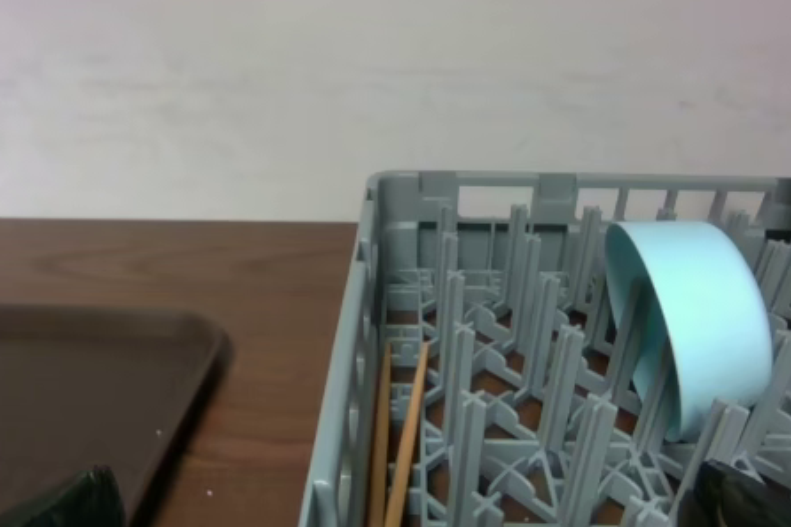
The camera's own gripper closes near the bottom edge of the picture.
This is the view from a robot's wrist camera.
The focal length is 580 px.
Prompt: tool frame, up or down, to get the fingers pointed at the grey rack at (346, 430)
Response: In gripper coordinates, the vertical direction toward the grey rack at (346, 430) is down.

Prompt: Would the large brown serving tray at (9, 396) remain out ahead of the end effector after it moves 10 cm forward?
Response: Yes

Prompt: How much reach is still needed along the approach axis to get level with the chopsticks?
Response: The fingertips would draw level with the chopsticks after a forward move of 15.8 cm.

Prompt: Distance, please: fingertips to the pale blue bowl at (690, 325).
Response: The distance from the fingertips to the pale blue bowl is 20.9 cm.

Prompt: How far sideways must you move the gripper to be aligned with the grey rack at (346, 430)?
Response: The horizontal offset in the image from the tool tip to the grey rack is 1.8 cm to the left.

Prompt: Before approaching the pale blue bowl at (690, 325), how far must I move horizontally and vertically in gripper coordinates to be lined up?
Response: Aligning the claw with the pale blue bowl at (690, 325) in the gripper's own frame takes 13.1 cm to the right and 4.3 cm down.

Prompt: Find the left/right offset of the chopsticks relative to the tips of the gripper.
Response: Taken left-right from the claw, the chopsticks are located 0.3 cm to the right.

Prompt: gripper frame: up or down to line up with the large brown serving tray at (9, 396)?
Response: In the end effector's frame, pointing straight at the large brown serving tray at (9, 396) requires the gripper to move down.

